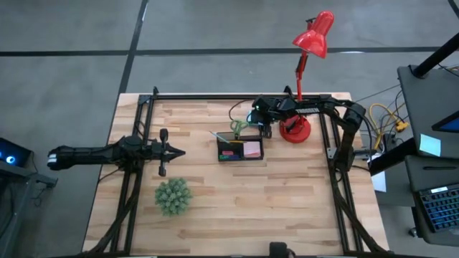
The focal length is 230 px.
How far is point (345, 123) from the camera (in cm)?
70.7
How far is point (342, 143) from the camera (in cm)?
84.0
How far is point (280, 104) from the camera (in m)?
0.881
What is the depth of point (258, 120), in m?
1.004
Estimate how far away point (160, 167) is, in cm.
85.9
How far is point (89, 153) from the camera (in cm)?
83.7
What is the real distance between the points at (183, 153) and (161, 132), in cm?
11.8
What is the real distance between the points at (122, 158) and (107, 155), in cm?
6.3
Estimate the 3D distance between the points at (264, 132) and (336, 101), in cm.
36.3
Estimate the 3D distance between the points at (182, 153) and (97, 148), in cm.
31.3
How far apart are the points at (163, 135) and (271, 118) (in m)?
0.443
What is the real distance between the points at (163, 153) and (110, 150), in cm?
19.4
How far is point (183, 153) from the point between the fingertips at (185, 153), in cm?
0.9
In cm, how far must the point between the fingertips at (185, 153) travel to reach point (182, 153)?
1.4
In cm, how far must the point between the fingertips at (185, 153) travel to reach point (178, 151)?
2.8
